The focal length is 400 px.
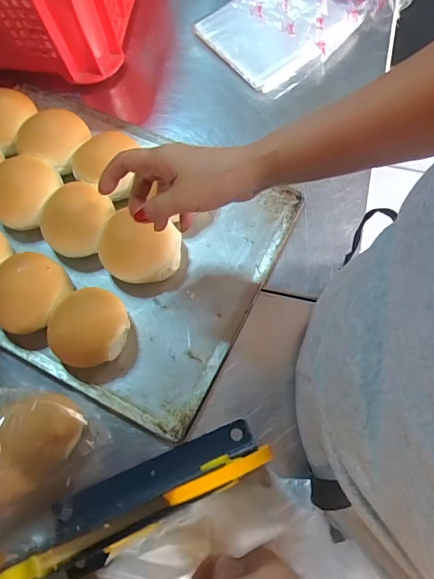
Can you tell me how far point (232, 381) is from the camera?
437 millimetres

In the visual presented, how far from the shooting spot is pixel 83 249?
1.547ft

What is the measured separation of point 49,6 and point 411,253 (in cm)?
52.1

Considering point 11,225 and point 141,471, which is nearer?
point 141,471

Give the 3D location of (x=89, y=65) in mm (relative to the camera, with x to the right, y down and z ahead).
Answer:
(-182, -319, 573)

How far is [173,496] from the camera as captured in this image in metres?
0.28

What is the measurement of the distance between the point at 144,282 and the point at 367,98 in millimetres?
290

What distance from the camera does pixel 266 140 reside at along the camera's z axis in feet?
1.05

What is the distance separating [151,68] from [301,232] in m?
0.36

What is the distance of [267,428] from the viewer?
0.42 metres

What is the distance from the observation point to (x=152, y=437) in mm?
425

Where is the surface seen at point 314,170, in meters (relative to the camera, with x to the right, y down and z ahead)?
(0.080, -0.098, 0.330)

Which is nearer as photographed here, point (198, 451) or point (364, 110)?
point (364, 110)

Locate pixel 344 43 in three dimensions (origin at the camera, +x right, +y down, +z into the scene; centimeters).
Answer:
(17.8, -34.3, 56.0)

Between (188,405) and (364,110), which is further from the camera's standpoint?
(188,405)

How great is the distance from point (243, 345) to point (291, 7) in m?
0.47

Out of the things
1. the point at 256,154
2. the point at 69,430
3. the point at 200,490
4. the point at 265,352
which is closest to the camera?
the point at 200,490

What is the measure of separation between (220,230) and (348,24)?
351mm

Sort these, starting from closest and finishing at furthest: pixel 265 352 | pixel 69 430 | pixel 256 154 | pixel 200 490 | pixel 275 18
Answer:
pixel 200 490
pixel 256 154
pixel 69 430
pixel 265 352
pixel 275 18

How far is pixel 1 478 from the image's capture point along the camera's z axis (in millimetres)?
376

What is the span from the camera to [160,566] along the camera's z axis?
0.38 m

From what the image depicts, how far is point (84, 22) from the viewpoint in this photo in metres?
0.51

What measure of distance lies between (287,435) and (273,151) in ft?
0.92
